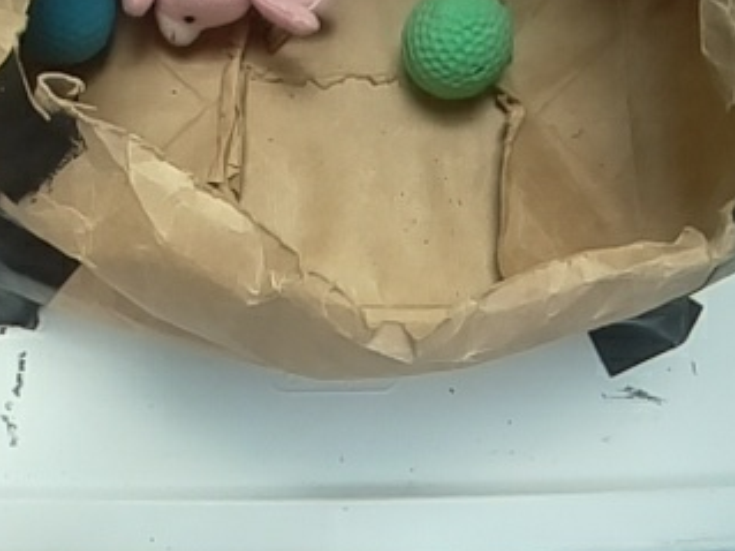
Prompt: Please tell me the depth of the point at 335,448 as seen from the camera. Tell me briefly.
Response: Around 28.6 centimeters.

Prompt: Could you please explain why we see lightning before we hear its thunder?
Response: Light travels much faster than sound, so the flash reaches us first.

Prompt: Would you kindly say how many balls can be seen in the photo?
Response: Two balls can be seen, one of them only partly in view.

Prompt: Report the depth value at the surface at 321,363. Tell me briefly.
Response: 18.4 centimeters from the camera.

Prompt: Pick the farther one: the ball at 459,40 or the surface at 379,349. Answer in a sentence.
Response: The ball at 459,40 is further away.

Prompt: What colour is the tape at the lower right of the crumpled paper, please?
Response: Black

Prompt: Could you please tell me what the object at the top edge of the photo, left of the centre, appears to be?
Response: It appears to be a pink soft toy, partly cut off by the top edge.

